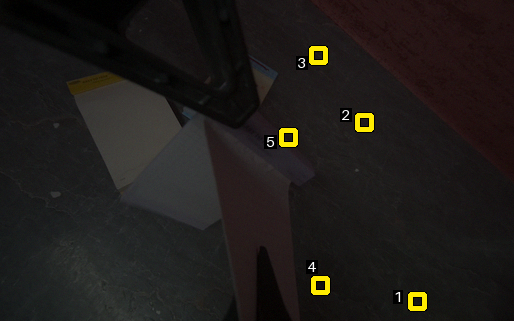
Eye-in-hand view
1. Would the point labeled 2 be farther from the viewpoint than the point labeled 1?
Yes.
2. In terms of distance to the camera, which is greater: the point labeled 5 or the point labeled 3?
The point labeled 3.
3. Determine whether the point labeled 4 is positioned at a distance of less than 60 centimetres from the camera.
Yes.
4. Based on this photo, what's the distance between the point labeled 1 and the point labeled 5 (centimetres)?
28.0 centimetres.
